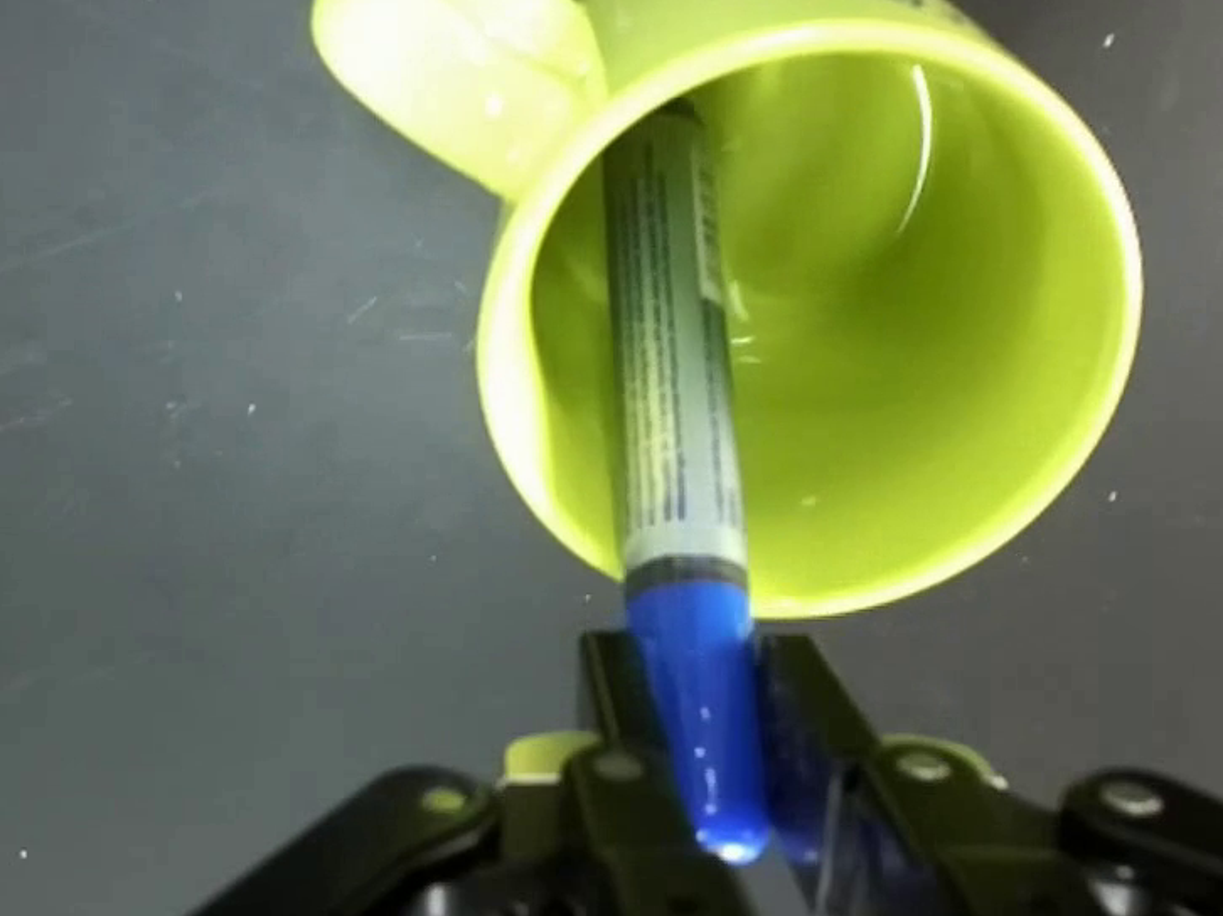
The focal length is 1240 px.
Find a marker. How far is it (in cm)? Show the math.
Position in the image: (678, 351)
Endpoints: (624, 493), (740, 482)
Size in the image = sqrt((740 - 624)^2 + (493 - 482)^2) = 117 px
Physical size ≈ 1.7 cm
Distance from the camera = focal length * physical size / size in the image = 1240 * 1.7 / 117 = 18.0 cm
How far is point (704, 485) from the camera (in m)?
0.18
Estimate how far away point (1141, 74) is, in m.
0.23
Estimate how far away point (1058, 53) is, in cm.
22.8
